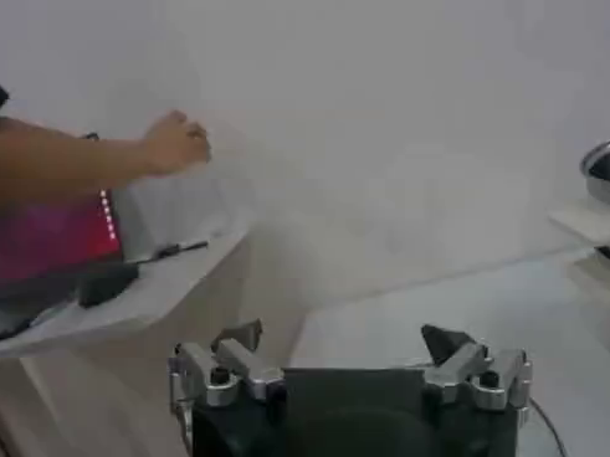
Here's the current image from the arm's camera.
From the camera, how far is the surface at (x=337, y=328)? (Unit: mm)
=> Around 708 mm
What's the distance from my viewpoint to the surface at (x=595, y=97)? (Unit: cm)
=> Around 62.3 cm
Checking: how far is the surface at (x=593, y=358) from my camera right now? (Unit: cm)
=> Around 44.6 cm
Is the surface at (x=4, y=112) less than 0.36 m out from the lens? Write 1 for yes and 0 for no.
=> 0
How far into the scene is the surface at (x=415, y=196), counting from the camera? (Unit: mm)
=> Around 723 mm
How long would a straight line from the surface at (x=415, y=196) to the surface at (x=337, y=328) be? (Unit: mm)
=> Around 270 mm
